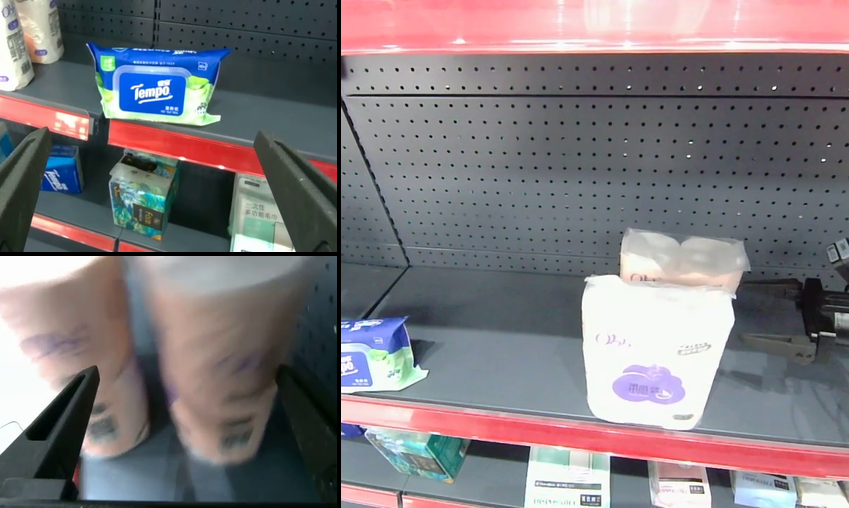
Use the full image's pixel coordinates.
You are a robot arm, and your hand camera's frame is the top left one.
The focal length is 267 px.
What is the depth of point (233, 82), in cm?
50.0
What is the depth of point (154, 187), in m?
0.574
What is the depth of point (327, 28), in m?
0.503
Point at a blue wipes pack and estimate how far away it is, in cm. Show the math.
Pixel: (154, 80)
Endpoints: (96, 82), (213, 87)
Span in pixels = sqrt((213 - 96)**2 + (87 - 82)**2) = 117 px
True span ~ 17.2 cm
Distance from the camera = focal length * true span / span in pixels = 267 * 17.2 / 117 = 39.3 cm
